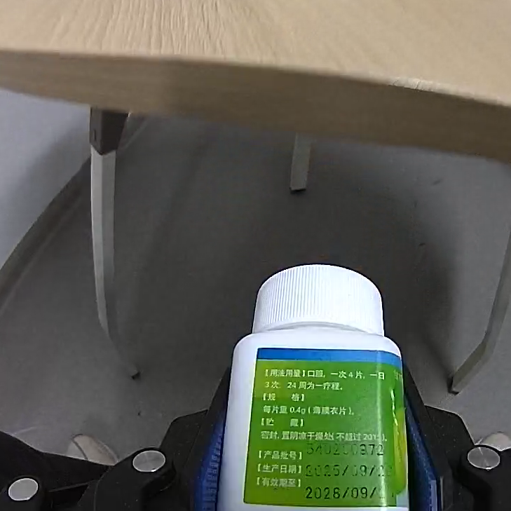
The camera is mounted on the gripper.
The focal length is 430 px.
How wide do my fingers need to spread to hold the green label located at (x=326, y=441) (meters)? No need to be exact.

Somewhere near 0.03 meters.

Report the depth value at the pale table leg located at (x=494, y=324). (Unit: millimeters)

633 millimeters from the camera.

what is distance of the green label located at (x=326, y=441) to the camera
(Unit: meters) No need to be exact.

Its depth is about 0.08 meters.

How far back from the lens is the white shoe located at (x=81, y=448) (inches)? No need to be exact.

About 25 inches.

